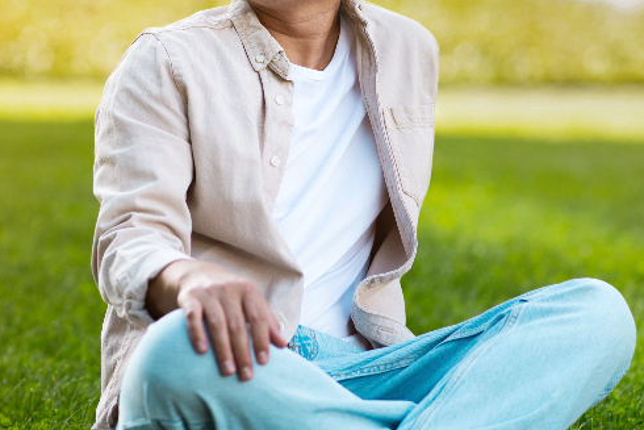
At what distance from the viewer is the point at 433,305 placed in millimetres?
5276

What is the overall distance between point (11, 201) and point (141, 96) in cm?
534

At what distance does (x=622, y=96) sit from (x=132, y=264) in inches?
667

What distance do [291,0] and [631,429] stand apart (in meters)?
1.42

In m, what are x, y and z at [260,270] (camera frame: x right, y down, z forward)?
(-0.12, 0.11, 2.78)

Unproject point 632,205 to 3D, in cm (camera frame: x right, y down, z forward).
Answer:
(176, -5, 810)

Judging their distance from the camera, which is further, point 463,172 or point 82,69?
point 82,69

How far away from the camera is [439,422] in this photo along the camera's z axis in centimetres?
257

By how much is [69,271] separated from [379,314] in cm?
313

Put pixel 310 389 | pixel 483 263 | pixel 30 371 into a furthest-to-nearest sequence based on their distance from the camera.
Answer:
pixel 483 263, pixel 30 371, pixel 310 389

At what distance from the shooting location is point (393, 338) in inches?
117

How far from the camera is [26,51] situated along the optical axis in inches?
824

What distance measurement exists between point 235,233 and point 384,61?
559 millimetres

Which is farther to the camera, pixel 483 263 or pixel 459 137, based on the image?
pixel 459 137

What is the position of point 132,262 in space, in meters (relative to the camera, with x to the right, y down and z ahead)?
(-0.33, 0.08, 2.53)

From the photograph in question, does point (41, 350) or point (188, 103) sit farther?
point (41, 350)

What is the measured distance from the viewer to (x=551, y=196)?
8.42 m

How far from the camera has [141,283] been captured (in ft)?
8.24

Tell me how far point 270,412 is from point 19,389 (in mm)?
1619

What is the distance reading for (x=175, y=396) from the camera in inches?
96.1

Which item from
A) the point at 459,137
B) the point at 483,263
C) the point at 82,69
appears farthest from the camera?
the point at 82,69

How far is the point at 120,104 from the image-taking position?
272 cm

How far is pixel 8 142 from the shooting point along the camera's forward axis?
11.0 metres
